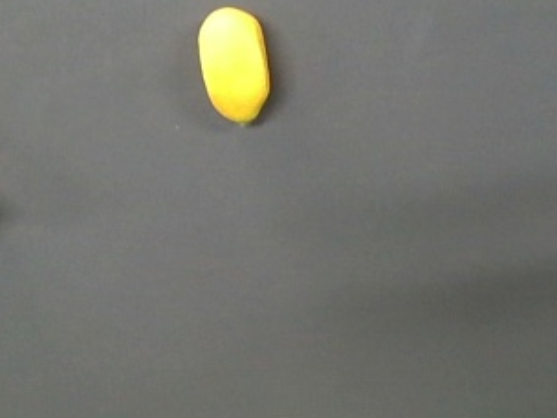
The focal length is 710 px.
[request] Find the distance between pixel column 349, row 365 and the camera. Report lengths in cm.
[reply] 64.5 centimeters
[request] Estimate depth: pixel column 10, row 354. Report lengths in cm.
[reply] 66.2 centimeters
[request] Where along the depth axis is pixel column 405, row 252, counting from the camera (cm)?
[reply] 61.1 centimeters
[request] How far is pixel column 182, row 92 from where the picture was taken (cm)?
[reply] 58.5 centimeters
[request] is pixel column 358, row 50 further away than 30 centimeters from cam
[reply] yep
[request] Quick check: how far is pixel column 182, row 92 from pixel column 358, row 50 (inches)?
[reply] 5.7 inches
